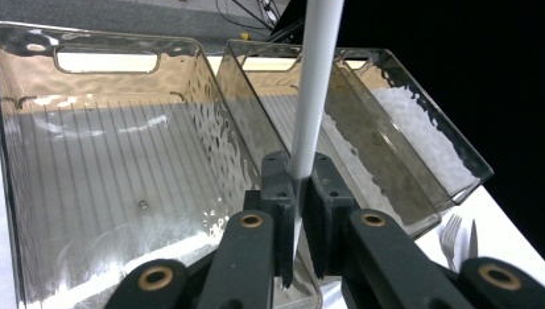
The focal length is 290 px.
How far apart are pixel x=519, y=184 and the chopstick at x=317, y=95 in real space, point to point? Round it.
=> 97 cm
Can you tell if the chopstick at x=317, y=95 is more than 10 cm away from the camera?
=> nope
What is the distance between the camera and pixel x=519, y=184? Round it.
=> 78 cm
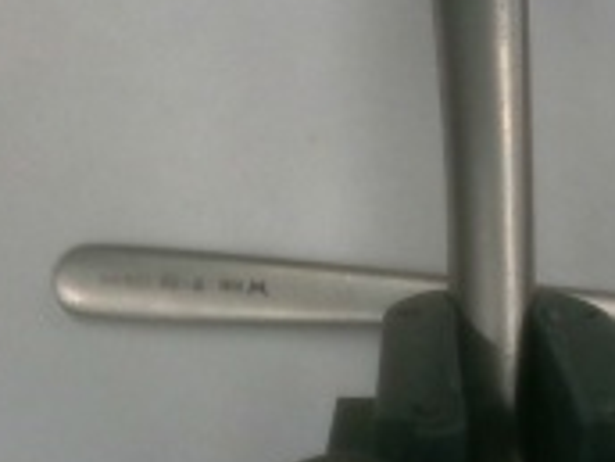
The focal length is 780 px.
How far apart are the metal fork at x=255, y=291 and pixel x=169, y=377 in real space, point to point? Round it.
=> 2 cm
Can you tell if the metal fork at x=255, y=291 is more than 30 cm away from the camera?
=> nope
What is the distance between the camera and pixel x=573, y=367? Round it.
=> 8 cm
